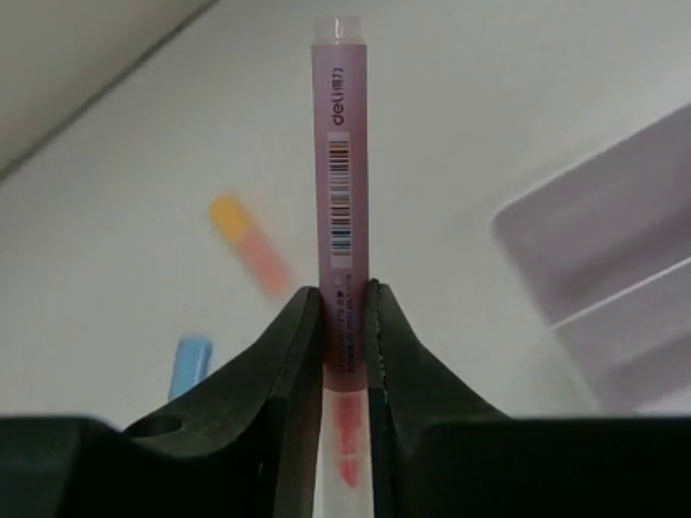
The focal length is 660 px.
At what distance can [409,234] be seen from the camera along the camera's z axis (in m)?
0.434

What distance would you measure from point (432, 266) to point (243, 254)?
0.503 ft

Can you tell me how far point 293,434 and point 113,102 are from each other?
0.608m

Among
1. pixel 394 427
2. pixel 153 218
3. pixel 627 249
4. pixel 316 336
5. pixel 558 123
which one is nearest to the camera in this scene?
pixel 394 427

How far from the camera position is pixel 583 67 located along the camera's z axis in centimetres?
39.7

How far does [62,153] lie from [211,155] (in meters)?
0.203

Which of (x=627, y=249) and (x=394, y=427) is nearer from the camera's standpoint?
(x=394, y=427)

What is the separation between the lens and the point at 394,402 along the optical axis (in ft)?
0.276

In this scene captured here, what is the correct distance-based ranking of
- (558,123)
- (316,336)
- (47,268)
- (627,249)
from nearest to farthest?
1. (316,336)
2. (627,249)
3. (558,123)
4. (47,268)

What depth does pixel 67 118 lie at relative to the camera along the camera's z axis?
69.1 cm

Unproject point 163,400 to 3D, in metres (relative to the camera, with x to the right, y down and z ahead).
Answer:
(-0.138, 0.107, 0.511)

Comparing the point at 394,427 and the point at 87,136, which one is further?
the point at 87,136

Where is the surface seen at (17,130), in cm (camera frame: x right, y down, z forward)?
(-34.3, -13.5, 68.7)

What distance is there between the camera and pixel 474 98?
432 mm

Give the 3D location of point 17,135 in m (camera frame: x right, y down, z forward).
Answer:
(-0.346, -0.131, 0.694)

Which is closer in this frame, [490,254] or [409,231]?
[490,254]

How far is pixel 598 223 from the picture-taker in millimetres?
287

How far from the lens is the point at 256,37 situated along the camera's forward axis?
55.2 centimetres

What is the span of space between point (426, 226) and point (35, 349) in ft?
1.271

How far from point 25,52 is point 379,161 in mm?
374

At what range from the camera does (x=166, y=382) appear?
20.20 inches

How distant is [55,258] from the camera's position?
619 mm
